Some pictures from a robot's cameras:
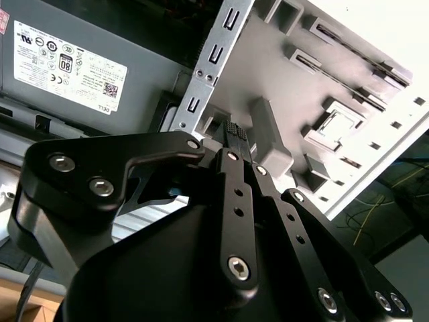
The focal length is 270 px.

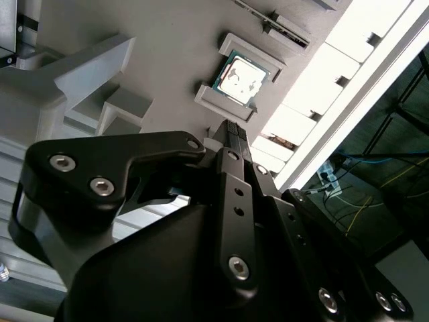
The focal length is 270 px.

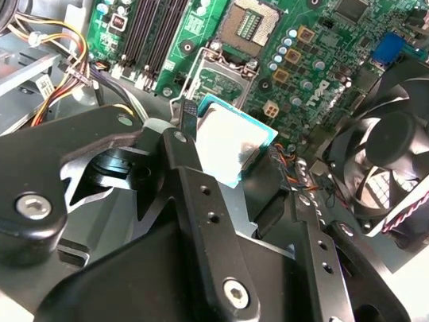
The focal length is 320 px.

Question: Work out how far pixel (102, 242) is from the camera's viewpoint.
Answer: That's 0.268 metres.

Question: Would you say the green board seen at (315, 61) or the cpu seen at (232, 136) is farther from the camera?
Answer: The green board, I'd say.

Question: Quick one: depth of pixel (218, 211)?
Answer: The camera is 0.083 metres from pixel (218, 211).

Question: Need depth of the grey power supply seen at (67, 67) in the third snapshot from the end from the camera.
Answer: Roughly 0.191 metres from the viewpoint.

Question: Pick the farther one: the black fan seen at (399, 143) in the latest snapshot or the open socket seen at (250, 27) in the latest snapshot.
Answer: It would be the open socket.

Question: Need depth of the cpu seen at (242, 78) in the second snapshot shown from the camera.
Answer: Somewhere near 0.227 metres.

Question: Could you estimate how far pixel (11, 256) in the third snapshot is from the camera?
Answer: Its depth is about 0.060 metres.

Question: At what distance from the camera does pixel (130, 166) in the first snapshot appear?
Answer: Around 0.087 metres.

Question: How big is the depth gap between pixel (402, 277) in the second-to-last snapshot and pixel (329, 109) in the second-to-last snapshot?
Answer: It's 1.202 metres deeper.

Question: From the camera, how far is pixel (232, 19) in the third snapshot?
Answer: The depth is 0.250 metres.

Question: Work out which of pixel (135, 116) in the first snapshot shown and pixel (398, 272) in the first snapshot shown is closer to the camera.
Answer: Should be pixel (135, 116) in the first snapshot shown.

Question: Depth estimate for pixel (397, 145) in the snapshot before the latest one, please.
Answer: The depth is 1.186 metres.

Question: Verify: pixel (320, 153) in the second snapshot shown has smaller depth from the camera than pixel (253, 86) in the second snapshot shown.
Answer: no

